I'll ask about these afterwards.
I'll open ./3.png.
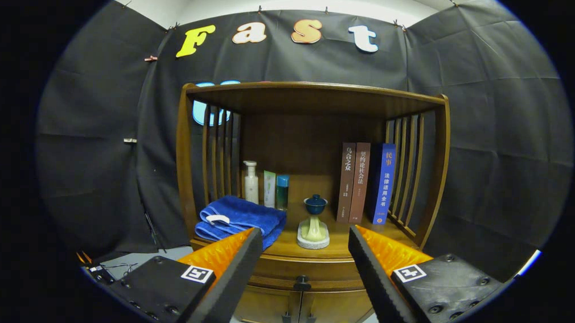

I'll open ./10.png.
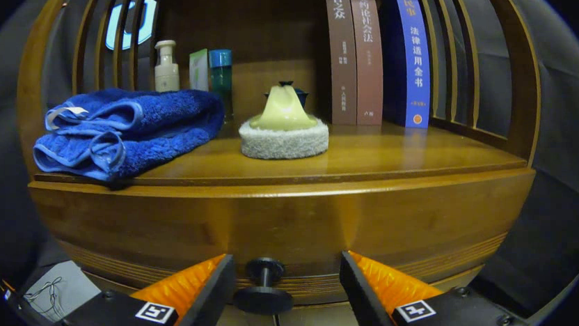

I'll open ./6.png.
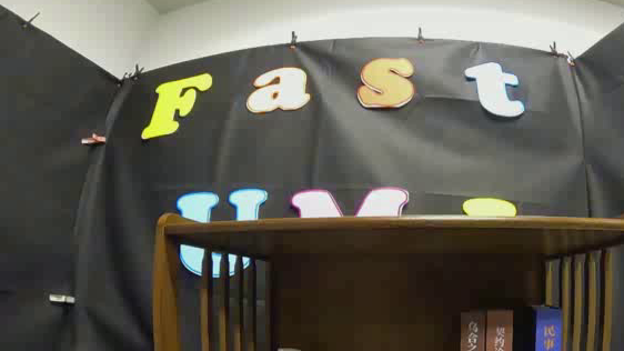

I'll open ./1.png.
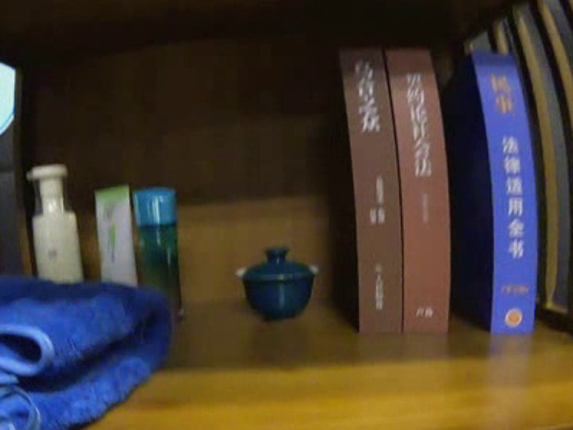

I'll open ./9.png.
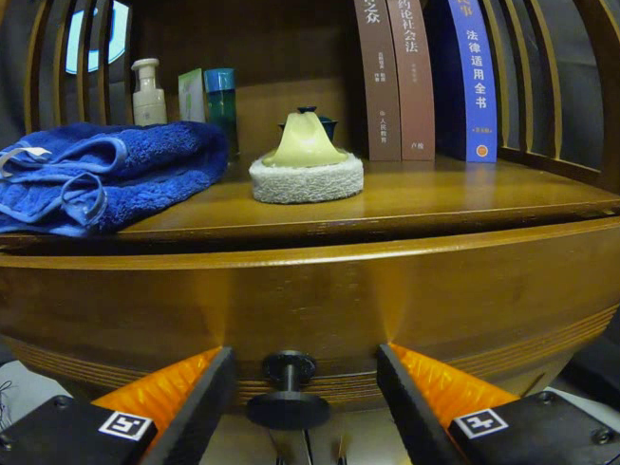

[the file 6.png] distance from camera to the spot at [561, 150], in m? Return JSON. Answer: {"answer_m": 1.081}
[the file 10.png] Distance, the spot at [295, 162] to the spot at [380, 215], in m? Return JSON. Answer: {"answer_m": 0.070}
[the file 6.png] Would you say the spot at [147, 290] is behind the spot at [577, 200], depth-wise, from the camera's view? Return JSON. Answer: {"answer": true}
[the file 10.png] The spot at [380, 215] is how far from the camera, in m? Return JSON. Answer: {"answer_m": 0.124}
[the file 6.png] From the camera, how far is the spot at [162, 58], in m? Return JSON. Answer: {"answer_m": 1.744}
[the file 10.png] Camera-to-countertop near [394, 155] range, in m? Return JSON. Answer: {"answer_m": 0.168}
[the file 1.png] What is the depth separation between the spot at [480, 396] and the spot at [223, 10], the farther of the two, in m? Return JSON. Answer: {"answer_m": 0.257}
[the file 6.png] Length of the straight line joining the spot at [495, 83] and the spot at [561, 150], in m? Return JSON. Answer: {"answer_m": 0.398}
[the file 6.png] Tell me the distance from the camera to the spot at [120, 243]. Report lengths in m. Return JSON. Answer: {"answer_m": 1.232}
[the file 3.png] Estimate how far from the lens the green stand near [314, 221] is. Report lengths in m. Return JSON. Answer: {"answer_m": 0.414}
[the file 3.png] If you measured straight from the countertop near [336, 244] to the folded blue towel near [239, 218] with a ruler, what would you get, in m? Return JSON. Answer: {"answer_m": 0.236}
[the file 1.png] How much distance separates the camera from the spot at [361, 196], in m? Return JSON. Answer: {"answer_m": 0.371}
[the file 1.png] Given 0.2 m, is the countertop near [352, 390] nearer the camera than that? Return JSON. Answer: {"answer": false}
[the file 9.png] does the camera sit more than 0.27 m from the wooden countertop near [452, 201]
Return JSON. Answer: {"answer": false}
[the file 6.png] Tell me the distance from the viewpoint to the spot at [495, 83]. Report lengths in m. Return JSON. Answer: {"answer_m": 1.277}
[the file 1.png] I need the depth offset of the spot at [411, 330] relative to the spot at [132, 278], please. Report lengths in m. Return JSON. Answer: {"answer_m": -0.062}
